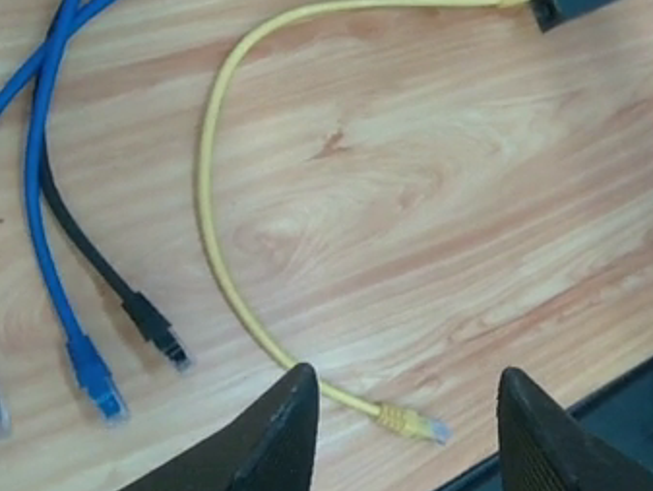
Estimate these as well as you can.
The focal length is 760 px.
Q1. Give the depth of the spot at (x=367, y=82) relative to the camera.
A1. 44.1 centimeters

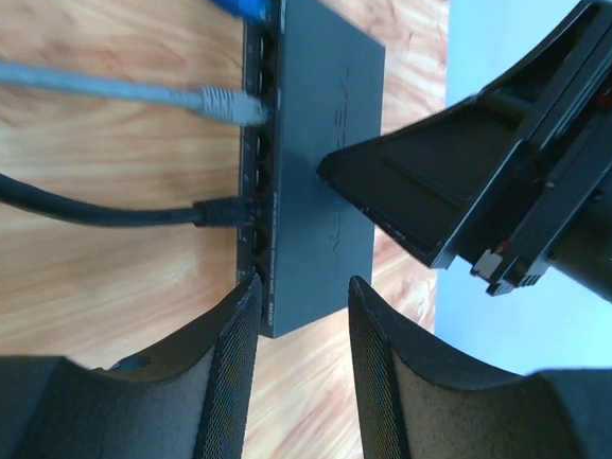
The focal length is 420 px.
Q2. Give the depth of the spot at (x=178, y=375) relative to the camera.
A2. 6.2 centimeters

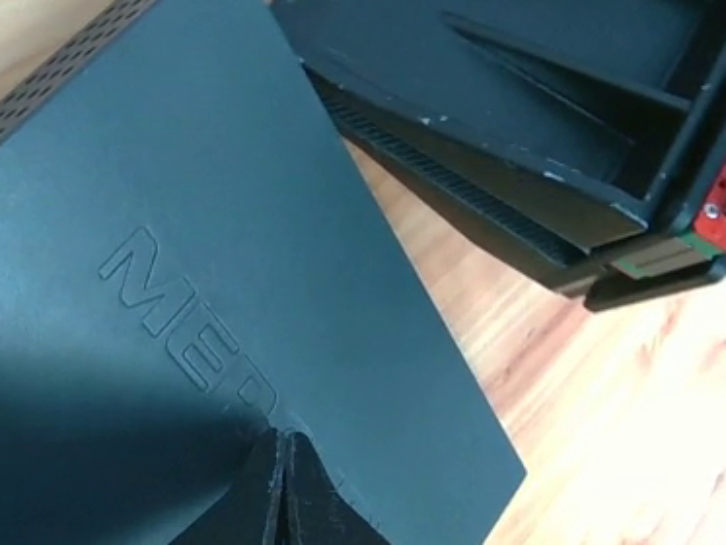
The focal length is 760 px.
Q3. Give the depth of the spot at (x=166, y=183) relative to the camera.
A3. 12.2 centimeters

